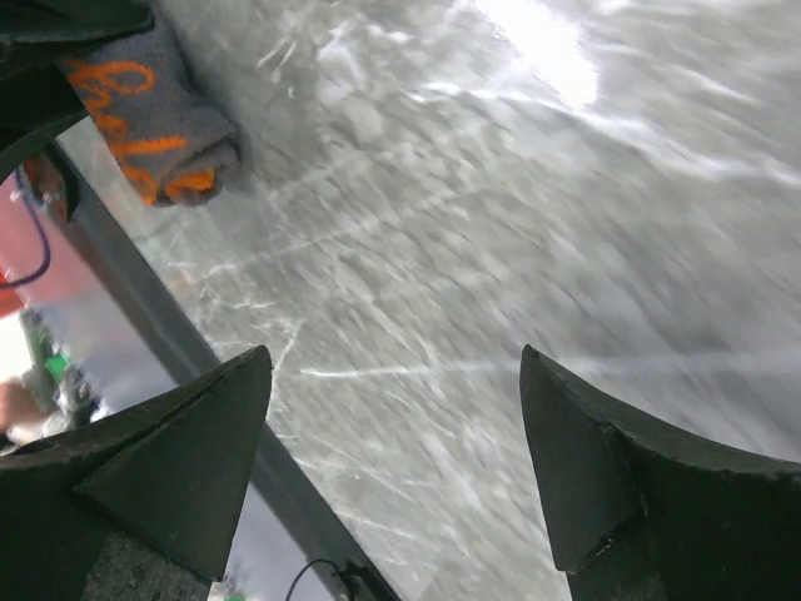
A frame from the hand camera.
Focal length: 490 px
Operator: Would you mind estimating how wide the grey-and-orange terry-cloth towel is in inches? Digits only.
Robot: 1.9
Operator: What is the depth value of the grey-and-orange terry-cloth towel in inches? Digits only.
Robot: 8.7
